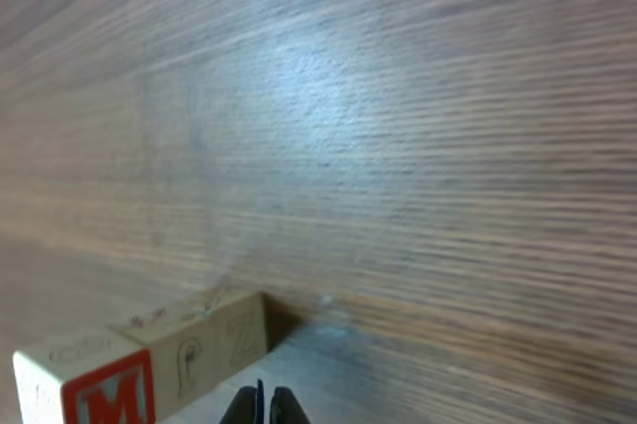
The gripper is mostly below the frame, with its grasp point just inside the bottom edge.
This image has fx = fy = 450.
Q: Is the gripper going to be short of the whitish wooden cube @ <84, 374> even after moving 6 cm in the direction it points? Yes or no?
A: no
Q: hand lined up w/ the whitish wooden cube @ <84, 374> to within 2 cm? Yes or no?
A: no
